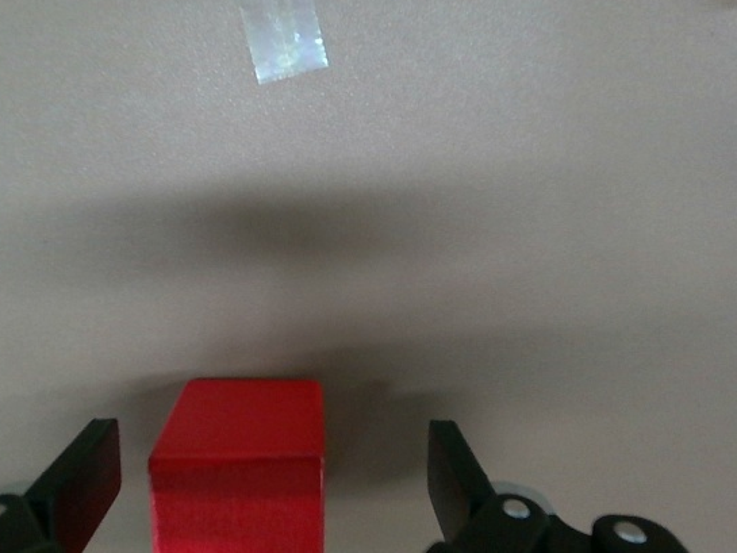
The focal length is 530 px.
Question: What is the lateral distance, with direction, from the gripper tips to the red block at pixel (237,465)? [cm] A rough figure will do. Leave out the unit. Use signs: + is right.
Answer: -1

